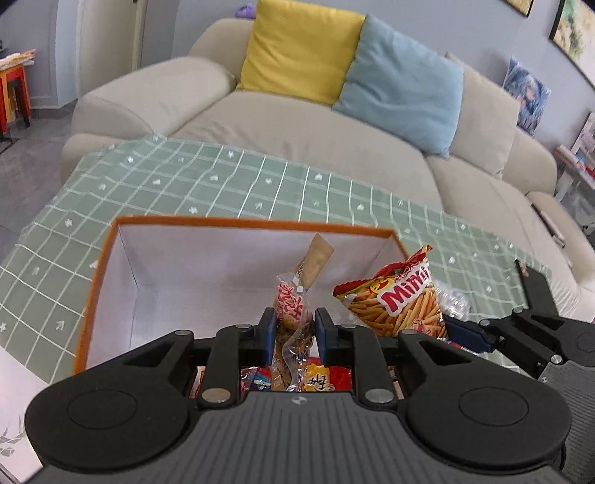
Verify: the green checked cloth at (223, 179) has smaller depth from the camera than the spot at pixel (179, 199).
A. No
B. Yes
A
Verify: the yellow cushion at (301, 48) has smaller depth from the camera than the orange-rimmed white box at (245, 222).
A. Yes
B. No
B
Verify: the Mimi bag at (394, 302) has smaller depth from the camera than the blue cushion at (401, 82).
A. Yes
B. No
A
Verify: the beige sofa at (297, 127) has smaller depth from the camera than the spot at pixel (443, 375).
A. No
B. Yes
A
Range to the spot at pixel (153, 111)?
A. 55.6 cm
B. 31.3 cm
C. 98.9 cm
A
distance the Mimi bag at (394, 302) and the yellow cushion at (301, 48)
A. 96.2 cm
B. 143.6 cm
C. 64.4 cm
A
